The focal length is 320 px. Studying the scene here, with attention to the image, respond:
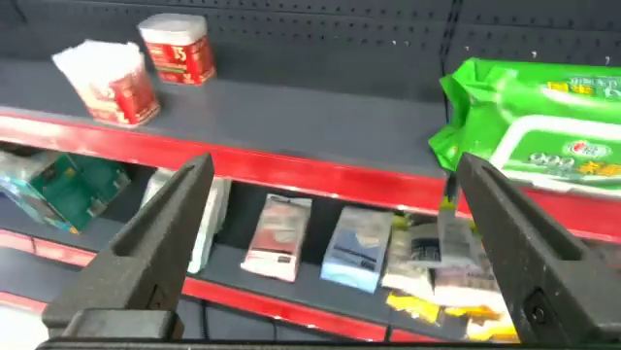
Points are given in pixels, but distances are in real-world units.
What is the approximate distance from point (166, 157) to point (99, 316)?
350 mm

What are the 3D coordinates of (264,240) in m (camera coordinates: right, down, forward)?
(-0.108, 0.152, 0.727)

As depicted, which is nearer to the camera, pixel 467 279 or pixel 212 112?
pixel 212 112

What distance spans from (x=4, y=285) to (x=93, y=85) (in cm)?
127.1

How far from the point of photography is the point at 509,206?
9.8cm

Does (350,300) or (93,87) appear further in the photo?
(350,300)

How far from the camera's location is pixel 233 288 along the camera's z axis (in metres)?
0.68

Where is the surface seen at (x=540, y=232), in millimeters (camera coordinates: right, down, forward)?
(65, 17, 89)

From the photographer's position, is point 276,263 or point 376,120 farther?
point 276,263

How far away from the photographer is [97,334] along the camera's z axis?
0.06m

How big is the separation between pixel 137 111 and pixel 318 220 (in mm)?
509

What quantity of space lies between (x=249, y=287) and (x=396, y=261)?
31.9 cm

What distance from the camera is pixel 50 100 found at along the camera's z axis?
1.548ft

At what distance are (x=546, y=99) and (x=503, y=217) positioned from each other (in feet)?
0.62

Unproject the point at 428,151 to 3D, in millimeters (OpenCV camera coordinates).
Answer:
(127, -25, 346)

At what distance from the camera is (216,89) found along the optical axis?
45.4 cm

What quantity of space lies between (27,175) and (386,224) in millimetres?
798

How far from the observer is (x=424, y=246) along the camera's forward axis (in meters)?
0.66

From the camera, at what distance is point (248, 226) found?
0.80 meters

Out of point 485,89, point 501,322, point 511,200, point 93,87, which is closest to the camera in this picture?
point 511,200

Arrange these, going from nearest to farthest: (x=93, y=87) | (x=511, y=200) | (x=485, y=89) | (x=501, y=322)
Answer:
(x=511, y=200) → (x=485, y=89) → (x=93, y=87) → (x=501, y=322)

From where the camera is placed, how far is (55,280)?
3.718ft

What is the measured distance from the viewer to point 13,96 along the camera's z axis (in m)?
0.49
